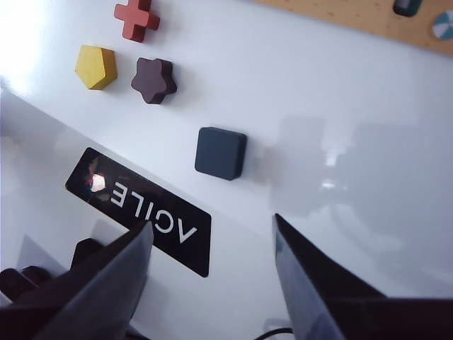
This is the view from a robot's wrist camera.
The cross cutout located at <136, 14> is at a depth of 229mm.
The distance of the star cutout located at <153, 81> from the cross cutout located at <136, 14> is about 47mm.
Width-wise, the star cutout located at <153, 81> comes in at 32mm.
